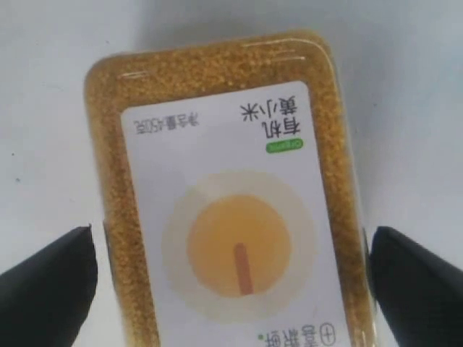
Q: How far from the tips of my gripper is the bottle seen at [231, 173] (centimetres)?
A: That's about 3.0 centimetres.
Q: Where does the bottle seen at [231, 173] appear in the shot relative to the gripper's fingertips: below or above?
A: In the shot, the bottle seen at [231, 173] is above the gripper's fingertips.
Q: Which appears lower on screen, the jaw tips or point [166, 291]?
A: In the camera image, point [166, 291] appears lower than the jaw tips.
